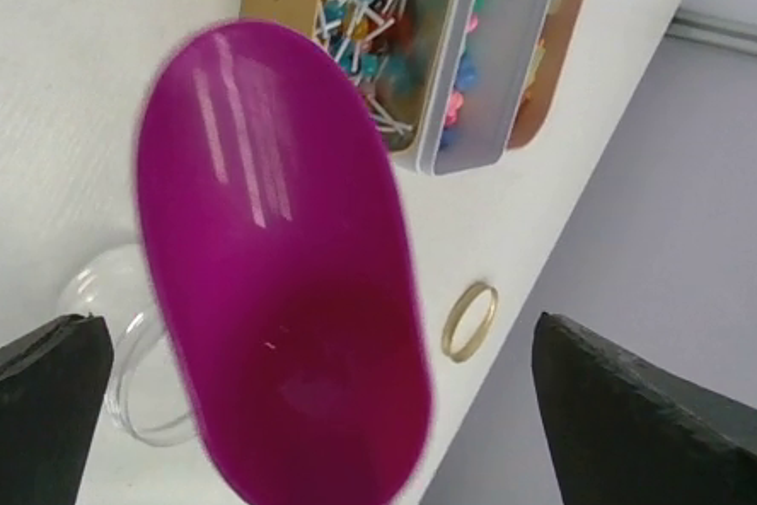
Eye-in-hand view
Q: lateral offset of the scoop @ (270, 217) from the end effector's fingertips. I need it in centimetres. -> Around 1.0 centimetres to the left.
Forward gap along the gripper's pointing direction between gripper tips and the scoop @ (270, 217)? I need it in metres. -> 0.023 metres from the fingertips.
